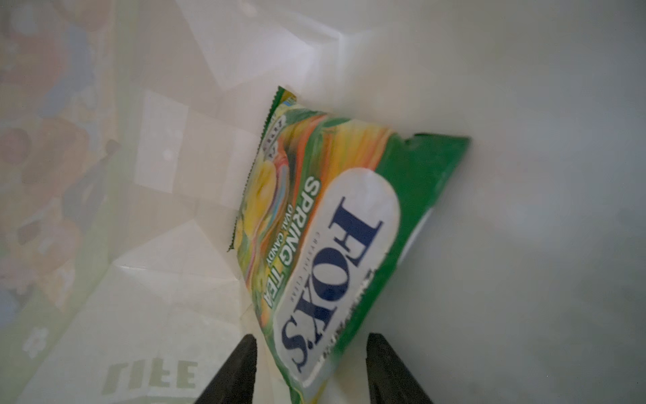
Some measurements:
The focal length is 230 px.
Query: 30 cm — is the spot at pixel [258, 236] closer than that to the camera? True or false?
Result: True
